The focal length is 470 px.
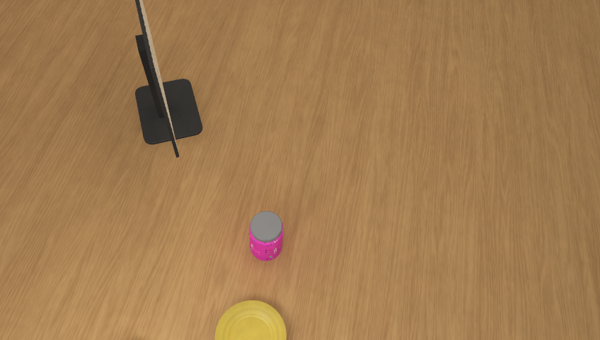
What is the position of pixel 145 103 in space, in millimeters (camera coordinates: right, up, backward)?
(-464, 201, -1410)

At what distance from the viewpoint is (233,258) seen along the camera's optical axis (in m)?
1.19

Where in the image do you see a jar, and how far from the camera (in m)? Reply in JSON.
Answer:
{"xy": [266, 235], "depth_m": 1.084}

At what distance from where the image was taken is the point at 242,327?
1097mm

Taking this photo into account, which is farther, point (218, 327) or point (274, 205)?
point (274, 205)

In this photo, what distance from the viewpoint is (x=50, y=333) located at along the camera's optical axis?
1066 millimetres

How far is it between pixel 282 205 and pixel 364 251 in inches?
9.82

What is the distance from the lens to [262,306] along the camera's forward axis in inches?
43.83

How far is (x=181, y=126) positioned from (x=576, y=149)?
119.8 centimetres

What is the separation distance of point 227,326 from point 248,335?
0.176 ft

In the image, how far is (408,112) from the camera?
147.0 cm

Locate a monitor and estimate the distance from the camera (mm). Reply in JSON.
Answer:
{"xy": [174, 93], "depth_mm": 1436}

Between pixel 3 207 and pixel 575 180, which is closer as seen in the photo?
pixel 3 207

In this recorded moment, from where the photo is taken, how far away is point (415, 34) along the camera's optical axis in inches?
65.27

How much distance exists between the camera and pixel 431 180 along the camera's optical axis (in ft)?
4.42

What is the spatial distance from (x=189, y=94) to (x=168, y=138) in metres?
0.17

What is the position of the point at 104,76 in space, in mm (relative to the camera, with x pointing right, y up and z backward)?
(-611, 293, -1467)

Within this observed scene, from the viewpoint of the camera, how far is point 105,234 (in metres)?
1.20

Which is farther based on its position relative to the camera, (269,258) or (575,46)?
(575,46)
